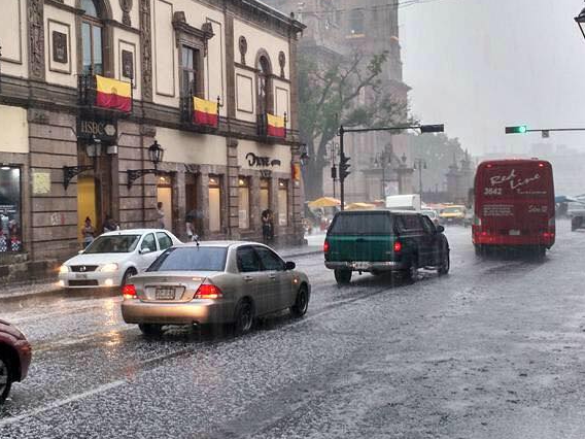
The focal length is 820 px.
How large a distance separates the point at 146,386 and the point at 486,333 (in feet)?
19.4

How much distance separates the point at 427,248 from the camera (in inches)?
884

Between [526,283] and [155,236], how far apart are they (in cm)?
961

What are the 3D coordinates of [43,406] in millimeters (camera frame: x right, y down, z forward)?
(-2434, 1829, 8027)

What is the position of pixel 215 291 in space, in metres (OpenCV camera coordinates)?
(-1.12, 1.04, 12.00)

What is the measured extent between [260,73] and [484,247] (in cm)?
1535

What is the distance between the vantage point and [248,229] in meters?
38.9

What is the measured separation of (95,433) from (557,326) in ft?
28.6

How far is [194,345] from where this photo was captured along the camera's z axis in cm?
1170

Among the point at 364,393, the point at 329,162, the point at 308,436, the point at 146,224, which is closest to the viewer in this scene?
the point at 308,436

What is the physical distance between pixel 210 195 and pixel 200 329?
22.6 m

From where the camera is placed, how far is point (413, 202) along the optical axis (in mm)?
67910

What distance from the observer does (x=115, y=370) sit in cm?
988

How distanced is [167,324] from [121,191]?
17659mm

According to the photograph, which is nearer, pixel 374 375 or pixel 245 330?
pixel 374 375

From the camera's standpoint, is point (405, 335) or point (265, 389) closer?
point (265, 389)

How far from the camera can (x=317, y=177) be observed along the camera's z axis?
254 ft

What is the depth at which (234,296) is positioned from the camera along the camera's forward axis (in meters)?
12.4

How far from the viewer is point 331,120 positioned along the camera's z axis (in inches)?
2820

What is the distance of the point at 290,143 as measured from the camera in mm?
43525

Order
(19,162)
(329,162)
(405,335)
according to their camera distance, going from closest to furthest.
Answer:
(405,335) → (19,162) → (329,162)

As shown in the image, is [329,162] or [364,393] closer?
[364,393]

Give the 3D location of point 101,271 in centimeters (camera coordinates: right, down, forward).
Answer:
(-464, 126, 1996)
